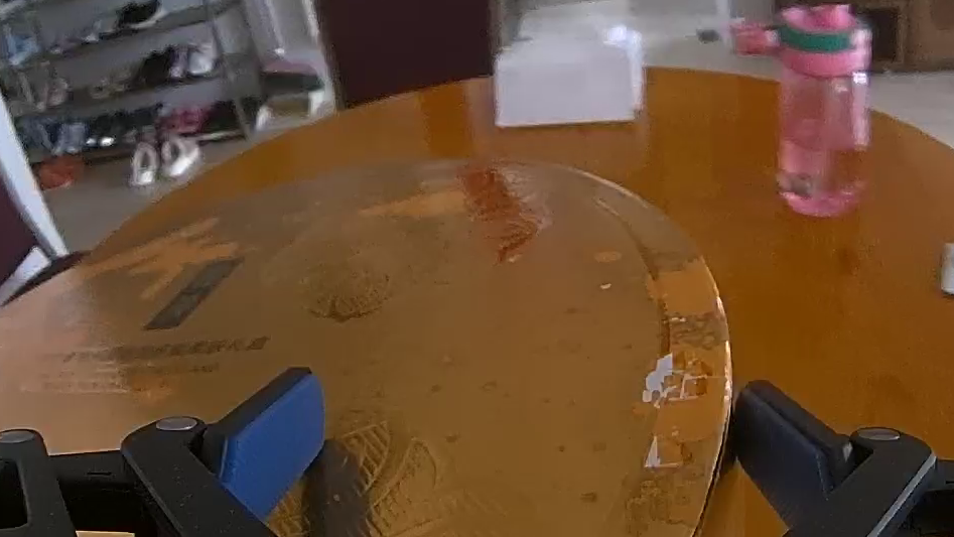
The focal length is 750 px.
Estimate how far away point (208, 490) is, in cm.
7.5
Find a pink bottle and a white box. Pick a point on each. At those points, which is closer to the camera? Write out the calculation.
Pink bottle: pixel (818, 161), depth: about 61.5 cm
White box: pixel (571, 75), depth: about 83.2 cm
Comparison: 61.5 < 83.2
Closer to the camera: pink bottle
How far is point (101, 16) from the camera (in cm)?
292.0
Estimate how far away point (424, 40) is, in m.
1.494
